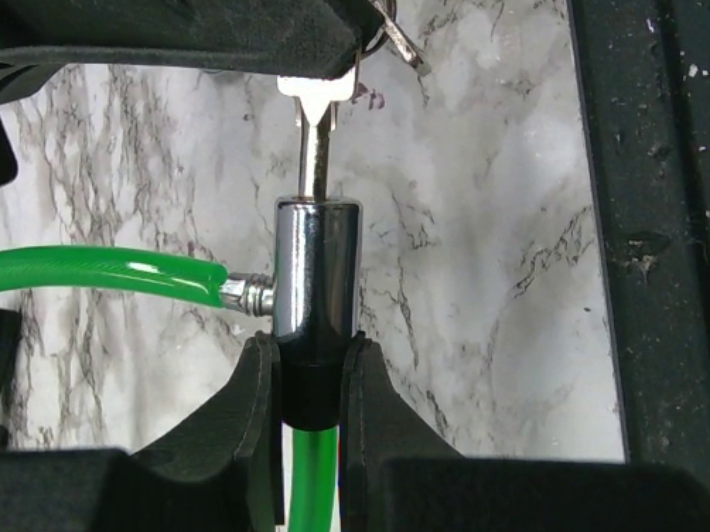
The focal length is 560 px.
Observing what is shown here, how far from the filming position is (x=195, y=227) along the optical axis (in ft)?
1.008

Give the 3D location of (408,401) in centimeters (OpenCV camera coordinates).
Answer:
(2.2, 5.7, 23.3)

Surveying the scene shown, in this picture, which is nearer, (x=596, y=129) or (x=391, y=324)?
(x=596, y=129)

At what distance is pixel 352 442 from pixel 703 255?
16.2cm

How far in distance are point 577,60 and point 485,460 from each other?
0.700 ft

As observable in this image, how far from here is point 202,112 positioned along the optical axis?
0.312 meters

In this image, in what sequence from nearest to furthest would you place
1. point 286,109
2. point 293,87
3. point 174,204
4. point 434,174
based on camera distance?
point 293,87, point 434,174, point 286,109, point 174,204

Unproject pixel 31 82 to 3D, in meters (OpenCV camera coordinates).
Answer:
(-0.095, -0.054, 0.162)

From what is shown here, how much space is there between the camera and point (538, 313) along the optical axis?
0.210m

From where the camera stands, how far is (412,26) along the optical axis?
0.248 metres

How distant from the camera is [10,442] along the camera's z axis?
38.8 cm

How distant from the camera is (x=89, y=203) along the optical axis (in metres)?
0.361

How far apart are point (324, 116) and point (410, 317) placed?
5.04 inches

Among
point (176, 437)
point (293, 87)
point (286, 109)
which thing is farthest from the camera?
point (286, 109)

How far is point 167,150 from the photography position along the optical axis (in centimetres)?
32.5

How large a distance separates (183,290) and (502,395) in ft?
0.432

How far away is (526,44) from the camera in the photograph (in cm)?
22.1

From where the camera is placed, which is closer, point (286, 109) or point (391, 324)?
point (391, 324)

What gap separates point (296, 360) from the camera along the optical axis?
131 mm

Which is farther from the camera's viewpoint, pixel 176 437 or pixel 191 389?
pixel 191 389

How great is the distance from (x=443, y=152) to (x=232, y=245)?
0.401ft

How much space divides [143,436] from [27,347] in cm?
13.8

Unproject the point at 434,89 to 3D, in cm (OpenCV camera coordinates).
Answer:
(3.4, -7.5, 24.0)
